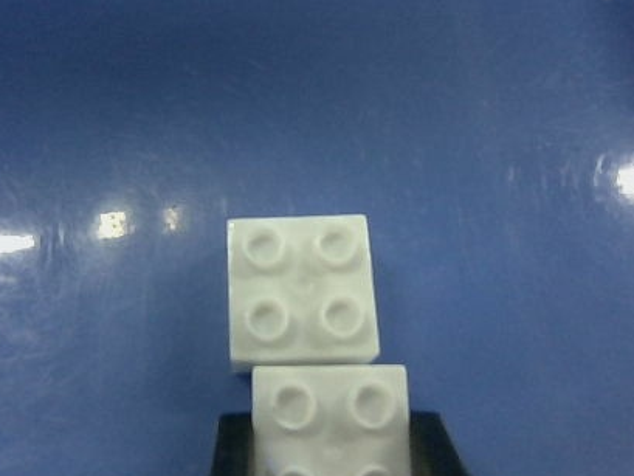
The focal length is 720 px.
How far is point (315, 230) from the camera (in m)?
0.160
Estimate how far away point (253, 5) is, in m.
0.207
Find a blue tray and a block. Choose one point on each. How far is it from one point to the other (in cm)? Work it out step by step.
Blue tray: pixel (75, 47), depth ≈ 19.9 cm
Block: pixel (329, 424), depth ≈ 14.6 cm
Difference across the image ≈ 11.0 cm
Depth difference = 19.9 - 14.6 = 5.3 cm
Distance = sqrt(difference across the image^2 + depth difference^2) = sqrt(11.0^2 + 5.3^2) = 12.2 cm
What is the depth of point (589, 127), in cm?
19.7
